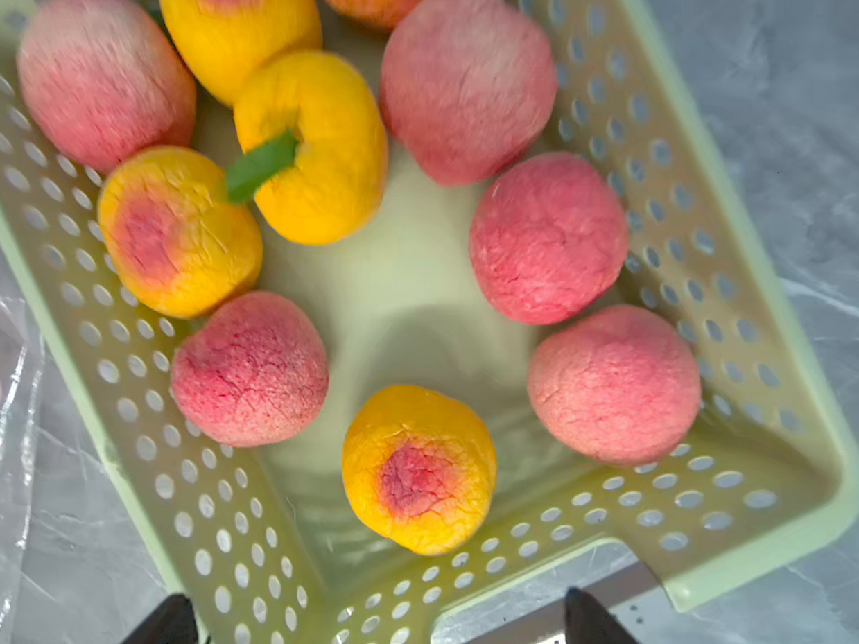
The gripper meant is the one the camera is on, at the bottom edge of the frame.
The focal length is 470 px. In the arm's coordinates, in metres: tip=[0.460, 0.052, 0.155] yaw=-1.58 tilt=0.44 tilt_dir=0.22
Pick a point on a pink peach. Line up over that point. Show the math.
Pink peach: at (469, 82)
Spot straight below the gripper: (403, 492)
Error right in the picture: about 0.022 m
Error up in the picture: about 0.137 m
Picture right, in the arm's axes = (cos(yaw), sin(yaw)) = (cos(-1.58), sin(-1.58)) = (-0.009, -1.000)
Picture up, in the arm's axes = (-sin(yaw), cos(yaw)) = (1.000, -0.009)
Move = error right * picture right + error up * picture up = 0.022 * (-0.009, -1.000) + 0.137 * (1.000, -0.009) = (0.137, -0.023) m
Target = tip + move = (0.460, 0.052) + (0.137, -0.023) = (0.597, 0.029) m
Distance to move = sqrt(0.137^2 + (-0.023)^2) = 0.139 m
Lined up before moving (within 0.02 m)? 0.139 >= 0.02, so no
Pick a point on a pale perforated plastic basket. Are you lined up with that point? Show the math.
Pale perforated plastic basket: at (320, 608)
Spot straight below the gripper: (403, 492)
Error right in the picture: about -0.041 m
Error up in the picture: about -0.067 m
Picture right, in the arm's axes = (cos(yaw), sin(yaw)) = (cos(-1.58), sin(-1.58)) = (-0.009, -1.000)
Picture up, in the arm's axes = (-sin(yaw), cos(yaw)) = (1.000, -0.009)
Move = error right * picture right + error up * picture up = -0.041 * (-0.009, -1.000) + (-0.067) * (1.000, -0.009) = (-0.067, 0.042) m
Target = tip + move = (0.460, 0.052) + (-0.067, 0.042) = (0.393, 0.094) m
Distance to move = sqrt((-0.067)^2 + 0.042^2) = 0.079 m
Lined up (within 0.02 m)? 0.079 >= 0.02, so no
